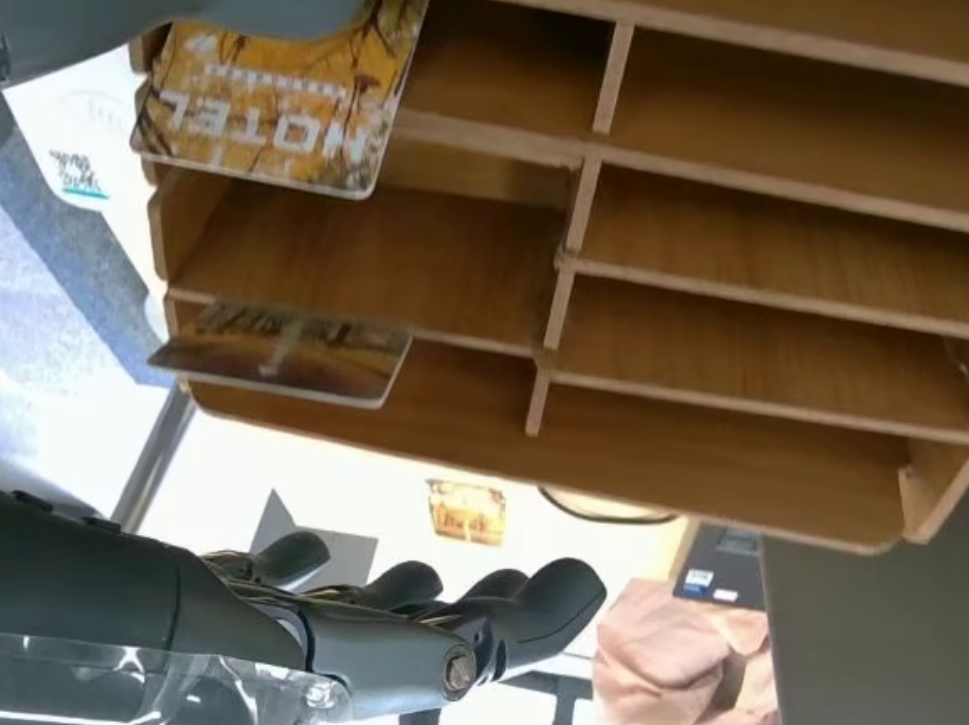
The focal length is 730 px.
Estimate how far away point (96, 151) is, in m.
0.280
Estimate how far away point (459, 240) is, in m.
0.201
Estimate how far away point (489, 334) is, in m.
0.182
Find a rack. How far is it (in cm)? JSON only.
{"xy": [766, 328], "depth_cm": 18.2}
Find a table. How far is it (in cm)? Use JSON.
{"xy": [363, 472], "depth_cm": 53.1}
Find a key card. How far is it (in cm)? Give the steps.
Pixel: (271, 88)
Edges: (157, 52), (399, 98)
Span in the image = √((399 - 157)² + (98 - 52)²) = 246 px
Actual span ≈ 5.3 cm
Distance from the camera = focal length · actual span / span in the image = 730 · 5.3 / 246 = 15.7 cm
